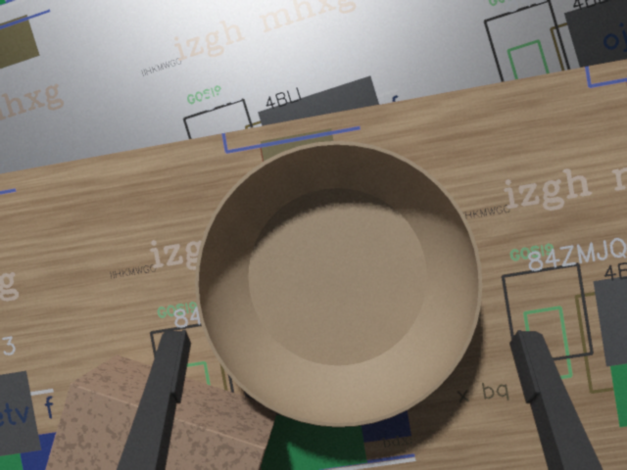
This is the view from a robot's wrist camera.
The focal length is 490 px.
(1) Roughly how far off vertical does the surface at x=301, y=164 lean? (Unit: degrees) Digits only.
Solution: 31
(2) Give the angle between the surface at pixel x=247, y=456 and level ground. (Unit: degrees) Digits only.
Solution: 0
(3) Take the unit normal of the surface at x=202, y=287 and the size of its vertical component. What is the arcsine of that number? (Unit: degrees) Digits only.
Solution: 13
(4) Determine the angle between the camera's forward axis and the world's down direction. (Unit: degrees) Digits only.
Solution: 4
